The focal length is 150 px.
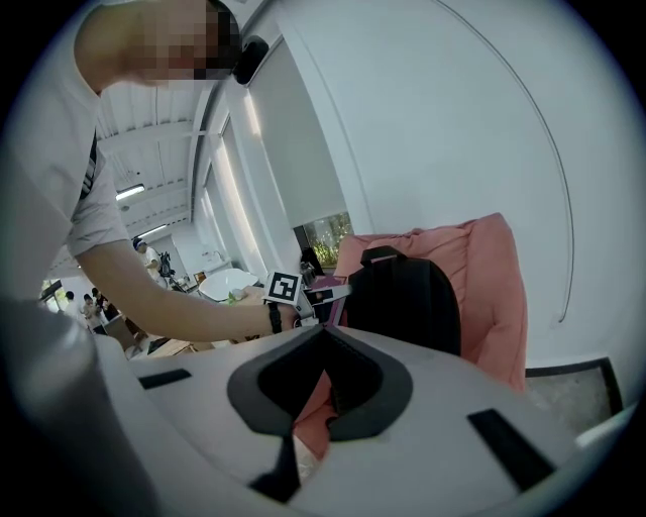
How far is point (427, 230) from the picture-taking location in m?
0.501

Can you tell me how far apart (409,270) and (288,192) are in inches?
45.89

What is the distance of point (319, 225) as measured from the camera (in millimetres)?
1383

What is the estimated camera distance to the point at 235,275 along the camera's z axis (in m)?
2.145

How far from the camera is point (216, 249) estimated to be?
343.7 centimetres

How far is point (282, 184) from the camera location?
4.022ft

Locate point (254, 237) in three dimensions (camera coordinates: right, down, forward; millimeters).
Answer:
(-967, -199, 2007)

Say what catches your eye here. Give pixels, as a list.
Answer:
- backpack (409, 298)

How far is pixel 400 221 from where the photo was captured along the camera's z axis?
0.579 meters

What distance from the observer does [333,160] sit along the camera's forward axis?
2.087 ft

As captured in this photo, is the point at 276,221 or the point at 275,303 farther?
the point at 276,221

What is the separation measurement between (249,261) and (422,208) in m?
2.124

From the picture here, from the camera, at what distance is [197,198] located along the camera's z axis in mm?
3371

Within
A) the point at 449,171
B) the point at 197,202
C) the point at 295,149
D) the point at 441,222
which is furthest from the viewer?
the point at 197,202

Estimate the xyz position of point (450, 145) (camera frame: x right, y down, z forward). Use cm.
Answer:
(41.1, -34.6, 34.8)

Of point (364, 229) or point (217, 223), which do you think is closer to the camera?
point (364, 229)

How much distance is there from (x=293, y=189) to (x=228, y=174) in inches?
55.67

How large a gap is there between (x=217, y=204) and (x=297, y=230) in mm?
2365
